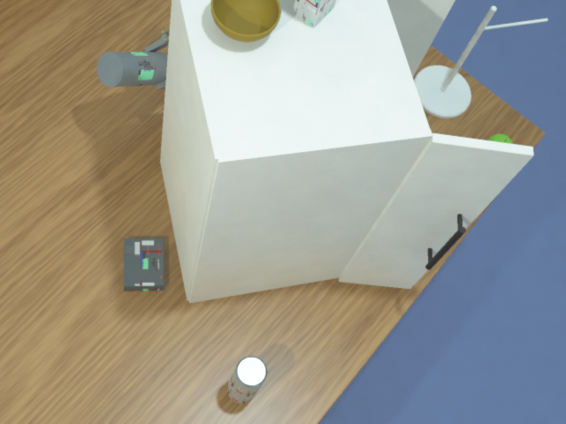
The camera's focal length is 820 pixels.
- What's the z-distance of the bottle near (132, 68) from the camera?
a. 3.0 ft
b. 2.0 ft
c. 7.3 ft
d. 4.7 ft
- d. 4.7 ft
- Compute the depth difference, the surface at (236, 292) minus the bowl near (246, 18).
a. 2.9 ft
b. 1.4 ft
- b. 1.4 ft
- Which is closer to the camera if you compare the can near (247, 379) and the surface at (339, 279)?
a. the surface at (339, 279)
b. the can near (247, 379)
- b. the can near (247, 379)
